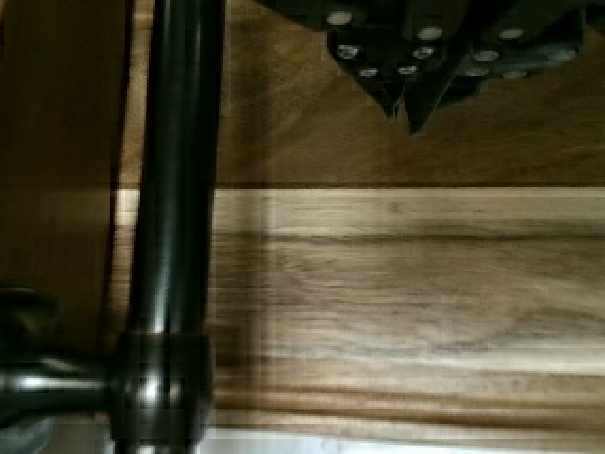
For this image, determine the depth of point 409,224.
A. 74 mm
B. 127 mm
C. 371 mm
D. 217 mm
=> D.
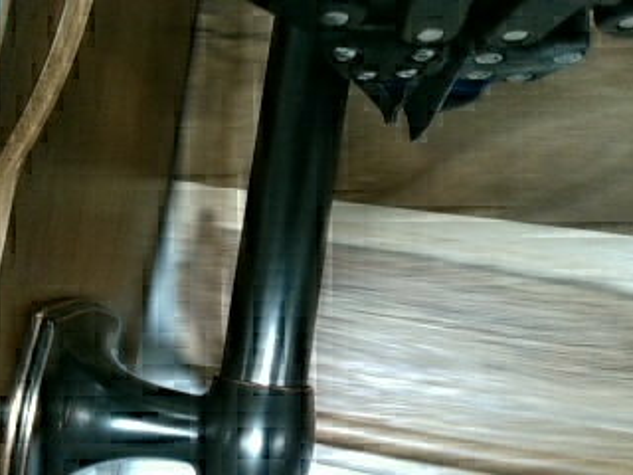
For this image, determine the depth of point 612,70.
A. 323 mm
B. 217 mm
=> B.
